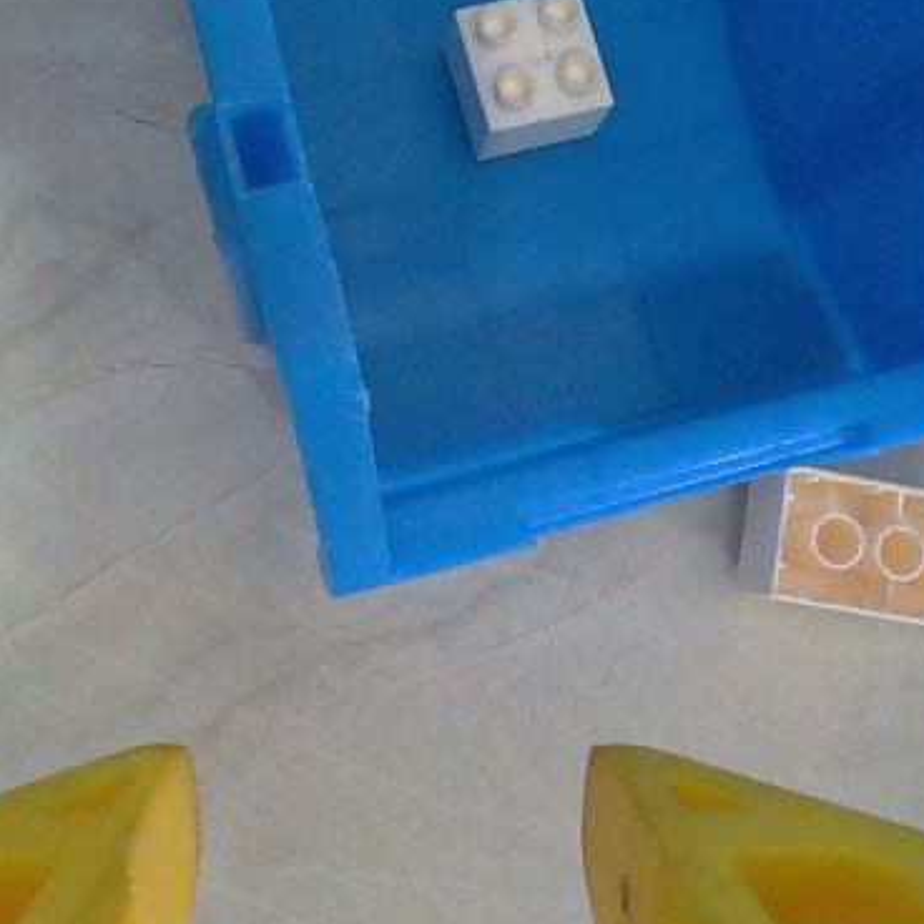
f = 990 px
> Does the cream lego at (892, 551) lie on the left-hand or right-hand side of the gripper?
right
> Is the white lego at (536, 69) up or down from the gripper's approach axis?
up
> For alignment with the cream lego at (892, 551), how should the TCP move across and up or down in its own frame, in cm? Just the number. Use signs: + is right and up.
12.1, -5.6
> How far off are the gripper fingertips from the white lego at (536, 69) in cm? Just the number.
19.0
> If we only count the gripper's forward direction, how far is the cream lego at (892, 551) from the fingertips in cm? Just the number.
12.8
